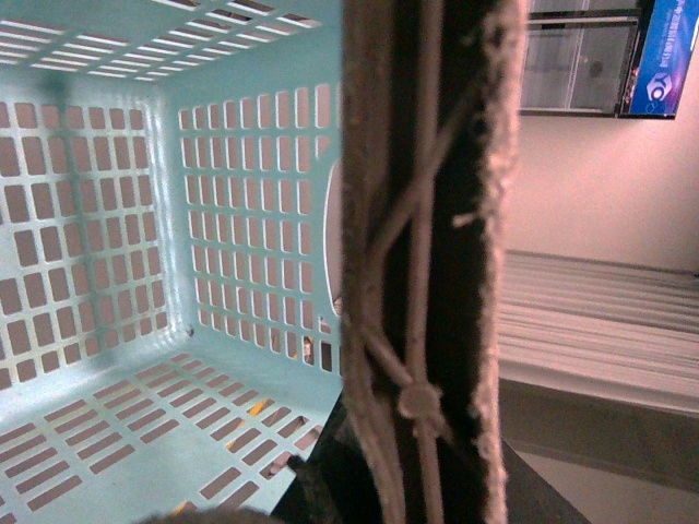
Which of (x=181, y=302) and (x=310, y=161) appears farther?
(x=181, y=302)

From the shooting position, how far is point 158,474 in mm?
252

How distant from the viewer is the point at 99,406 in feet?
0.967

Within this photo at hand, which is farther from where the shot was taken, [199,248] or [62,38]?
[199,248]

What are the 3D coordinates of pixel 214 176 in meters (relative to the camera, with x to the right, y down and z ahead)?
(-0.098, -0.067, 0.317)

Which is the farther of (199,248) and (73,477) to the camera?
(199,248)

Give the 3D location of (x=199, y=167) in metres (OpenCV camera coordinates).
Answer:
(-0.111, -0.074, 0.322)

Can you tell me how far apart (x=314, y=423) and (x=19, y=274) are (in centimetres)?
20.8

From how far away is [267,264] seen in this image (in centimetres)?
31.4

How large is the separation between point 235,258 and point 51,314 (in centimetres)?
12.6

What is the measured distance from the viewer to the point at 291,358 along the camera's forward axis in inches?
12.81

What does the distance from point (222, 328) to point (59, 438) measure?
0.426 ft

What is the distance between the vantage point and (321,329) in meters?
0.302

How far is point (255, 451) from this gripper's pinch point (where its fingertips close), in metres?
0.204

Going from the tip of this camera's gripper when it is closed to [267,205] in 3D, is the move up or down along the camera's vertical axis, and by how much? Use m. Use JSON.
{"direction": "up", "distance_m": 0.064}

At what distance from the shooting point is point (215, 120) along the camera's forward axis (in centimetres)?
30.1

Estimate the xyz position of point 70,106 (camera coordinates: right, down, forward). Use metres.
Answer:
(-0.175, -0.101, 0.271)

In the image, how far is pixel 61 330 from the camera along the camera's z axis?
0.294m

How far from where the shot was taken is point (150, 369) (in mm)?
334

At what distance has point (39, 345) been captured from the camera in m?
0.286

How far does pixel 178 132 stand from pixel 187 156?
0.060 ft

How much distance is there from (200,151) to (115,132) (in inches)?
2.22

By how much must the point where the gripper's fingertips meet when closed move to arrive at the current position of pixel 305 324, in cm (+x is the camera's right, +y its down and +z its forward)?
(-4.0, 1.9, 20.8)

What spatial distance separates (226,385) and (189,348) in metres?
0.061
